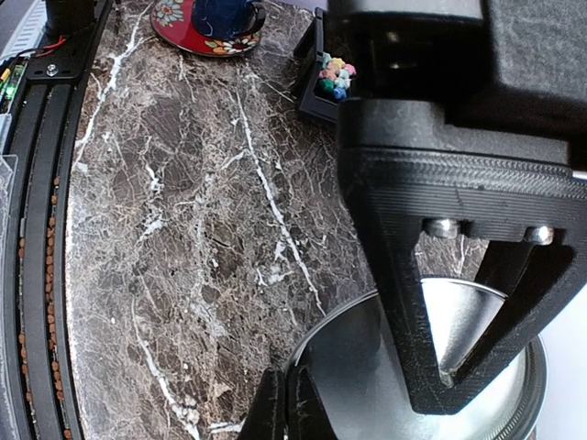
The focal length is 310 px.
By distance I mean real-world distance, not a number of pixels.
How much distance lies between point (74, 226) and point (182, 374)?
0.158 m

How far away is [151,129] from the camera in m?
0.297

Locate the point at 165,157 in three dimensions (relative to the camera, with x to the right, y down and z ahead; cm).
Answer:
(-11.9, -6.3, 29.4)

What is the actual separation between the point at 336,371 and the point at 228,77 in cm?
36.2

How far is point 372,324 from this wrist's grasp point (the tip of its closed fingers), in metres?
0.036

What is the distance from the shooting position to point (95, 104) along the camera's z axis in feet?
0.913

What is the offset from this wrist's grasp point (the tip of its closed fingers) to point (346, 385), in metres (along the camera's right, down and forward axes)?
(0.022, 0.009, 0.010)

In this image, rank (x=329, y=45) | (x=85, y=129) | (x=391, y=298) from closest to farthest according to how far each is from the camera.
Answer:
1. (x=391, y=298)
2. (x=85, y=129)
3. (x=329, y=45)

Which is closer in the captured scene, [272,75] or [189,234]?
[189,234]

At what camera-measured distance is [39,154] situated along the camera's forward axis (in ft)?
0.775

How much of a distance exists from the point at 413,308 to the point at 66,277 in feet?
0.867

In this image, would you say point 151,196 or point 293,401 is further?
point 151,196

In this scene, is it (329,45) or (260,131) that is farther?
(329,45)

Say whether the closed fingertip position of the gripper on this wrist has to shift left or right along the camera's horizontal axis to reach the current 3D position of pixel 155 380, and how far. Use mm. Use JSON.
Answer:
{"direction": "left", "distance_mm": 107}

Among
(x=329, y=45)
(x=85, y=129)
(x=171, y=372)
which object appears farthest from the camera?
(x=329, y=45)

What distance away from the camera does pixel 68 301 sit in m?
0.212

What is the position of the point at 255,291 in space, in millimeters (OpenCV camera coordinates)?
(-27, 65, 285)

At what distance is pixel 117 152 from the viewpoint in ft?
0.896

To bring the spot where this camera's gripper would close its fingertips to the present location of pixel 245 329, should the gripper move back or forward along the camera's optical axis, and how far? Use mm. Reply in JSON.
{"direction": "forward", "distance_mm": 175}

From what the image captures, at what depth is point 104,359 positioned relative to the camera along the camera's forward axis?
0.685ft

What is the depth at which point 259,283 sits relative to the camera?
0.949 ft

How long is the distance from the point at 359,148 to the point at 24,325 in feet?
0.933

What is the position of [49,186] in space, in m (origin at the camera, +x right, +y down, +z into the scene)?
(-0.217, -0.031, 0.234)

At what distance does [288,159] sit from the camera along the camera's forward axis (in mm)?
354

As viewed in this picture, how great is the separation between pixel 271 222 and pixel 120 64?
26.0 centimetres

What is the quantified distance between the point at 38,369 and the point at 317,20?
1.619 ft

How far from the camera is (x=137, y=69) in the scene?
12.34 inches
